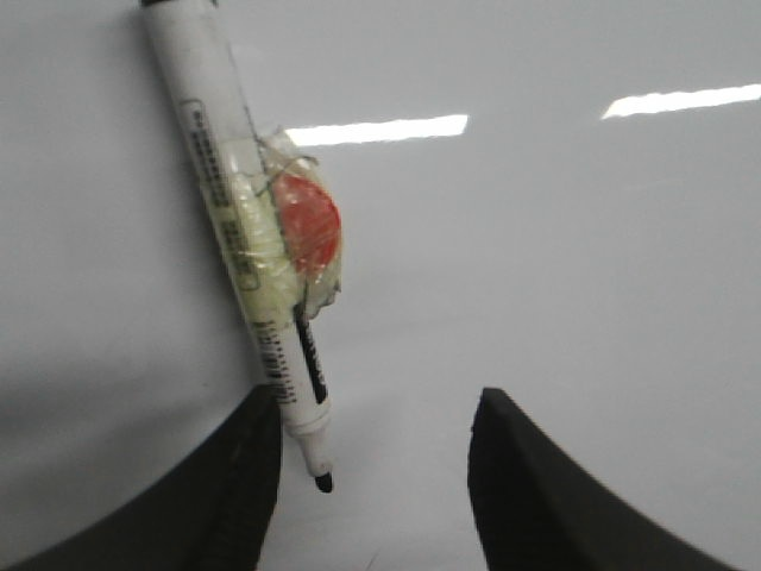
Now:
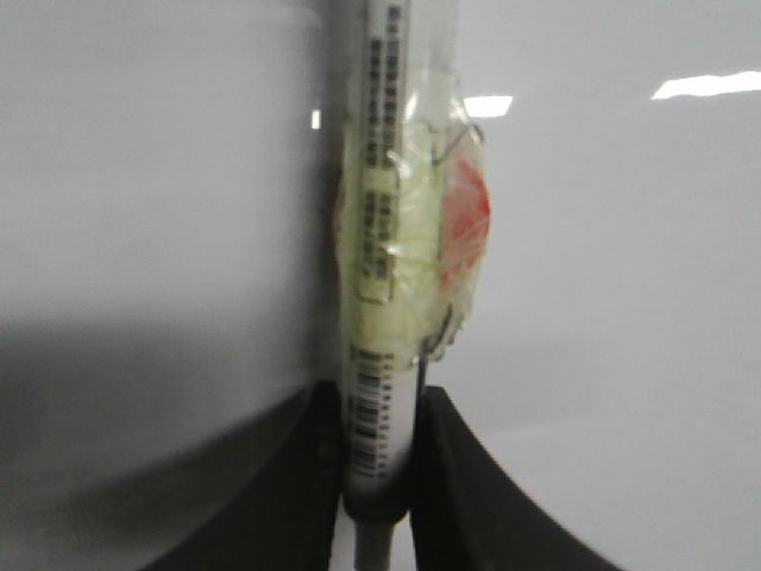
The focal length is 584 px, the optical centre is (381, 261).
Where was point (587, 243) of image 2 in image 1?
[454, 245]
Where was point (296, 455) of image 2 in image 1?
on the gripper
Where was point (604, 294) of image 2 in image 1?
[470, 281]
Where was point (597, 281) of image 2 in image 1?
[464, 272]
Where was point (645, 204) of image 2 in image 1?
[491, 217]
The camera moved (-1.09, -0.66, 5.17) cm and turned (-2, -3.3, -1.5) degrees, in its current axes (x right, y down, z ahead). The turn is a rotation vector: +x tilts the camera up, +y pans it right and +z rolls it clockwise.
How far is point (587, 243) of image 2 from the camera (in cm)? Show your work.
In image 1: (454, 245)
Lens distortion: small
Corrected for the turn = (454, 245) rotated by (2, 3.3, 1.5) degrees = (489, 227)
Parallax in x = 489 - 587 = -98 px
Pixels from centre = 489 - 381 = 108 px
Depth = (focal length * move right - pixels from centre * move ahead) / parallax = (584 * (-1.09) - 108 * 5.17) / (-98) = (-636.56 - 558.36) / (-98) = -1194.92 / (-98) = 12.2 cm
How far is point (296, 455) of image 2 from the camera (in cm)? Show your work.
In image 1: it moves with the camera, so can't triangulate
Depth by eye ≈ 8.5 cm
